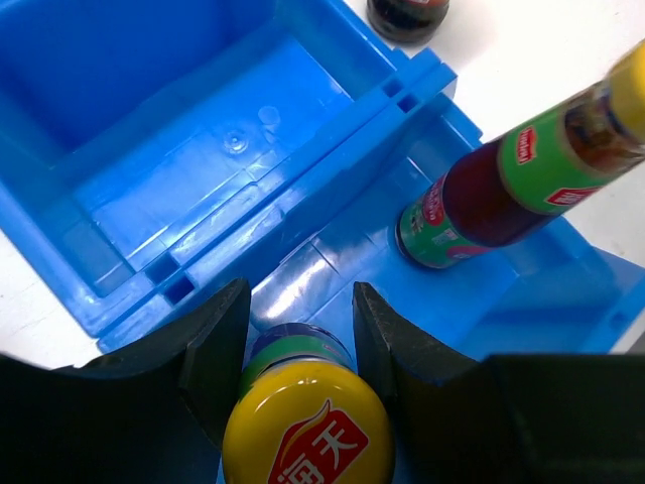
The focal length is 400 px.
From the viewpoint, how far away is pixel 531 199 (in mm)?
159

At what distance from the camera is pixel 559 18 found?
0.357 metres

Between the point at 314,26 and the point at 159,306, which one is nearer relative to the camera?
the point at 159,306

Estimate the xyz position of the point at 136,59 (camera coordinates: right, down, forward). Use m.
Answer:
(-0.112, -0.117, 0.247)

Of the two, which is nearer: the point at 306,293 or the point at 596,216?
the point at 306,293

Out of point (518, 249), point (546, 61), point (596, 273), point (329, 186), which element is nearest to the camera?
point (329, 186)

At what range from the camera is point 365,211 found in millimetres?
289

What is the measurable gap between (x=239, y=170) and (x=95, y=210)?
0.100 metres

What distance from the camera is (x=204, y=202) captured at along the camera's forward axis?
0.907 feet

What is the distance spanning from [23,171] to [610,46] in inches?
18.54

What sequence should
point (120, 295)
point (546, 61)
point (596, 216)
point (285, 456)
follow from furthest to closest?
point (546, 61) > point (596, 216) > point (120, 295) > point (285, 456)

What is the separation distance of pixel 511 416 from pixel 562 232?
260mm

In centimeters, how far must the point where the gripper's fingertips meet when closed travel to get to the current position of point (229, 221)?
4.3

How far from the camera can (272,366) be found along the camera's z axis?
0.299ft

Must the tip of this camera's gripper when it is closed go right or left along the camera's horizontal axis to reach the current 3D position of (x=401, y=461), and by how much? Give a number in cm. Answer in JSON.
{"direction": "right", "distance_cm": 2.0}

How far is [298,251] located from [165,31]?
0.537 feet

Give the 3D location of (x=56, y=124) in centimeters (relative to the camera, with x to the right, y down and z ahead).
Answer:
(-16.0, -7.5, 24.2)

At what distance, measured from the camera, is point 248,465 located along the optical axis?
77 mm

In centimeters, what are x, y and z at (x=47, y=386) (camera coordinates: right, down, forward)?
(-2.9, 1.6, 4.3)

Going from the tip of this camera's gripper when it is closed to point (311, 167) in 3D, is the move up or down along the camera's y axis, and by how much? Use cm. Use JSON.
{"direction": "up", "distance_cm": 5.1}

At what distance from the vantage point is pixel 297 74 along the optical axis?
1.006ft

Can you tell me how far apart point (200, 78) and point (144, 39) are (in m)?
0.058

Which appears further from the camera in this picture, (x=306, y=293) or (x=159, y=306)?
(x=306, y=293)

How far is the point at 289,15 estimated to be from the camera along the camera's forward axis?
29.9cm

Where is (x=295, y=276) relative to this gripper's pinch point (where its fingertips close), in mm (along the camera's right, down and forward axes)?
(-8, 4, 123)

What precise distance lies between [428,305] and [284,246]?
12.0 centimetres

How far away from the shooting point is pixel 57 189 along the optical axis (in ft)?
0.835
